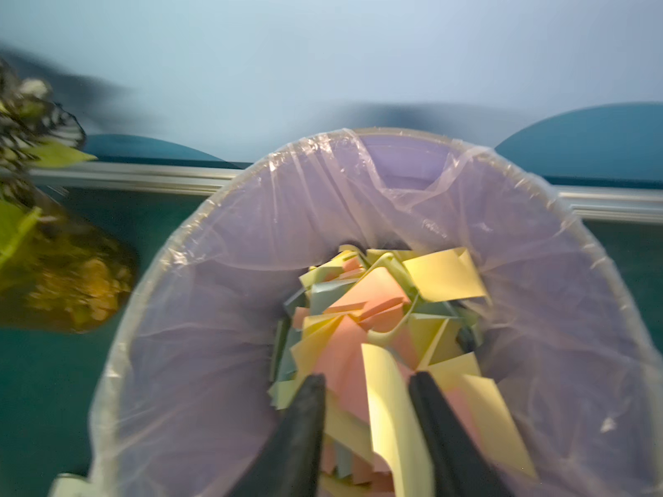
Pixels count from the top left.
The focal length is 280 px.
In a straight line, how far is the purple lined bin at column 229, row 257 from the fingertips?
5.3 inches

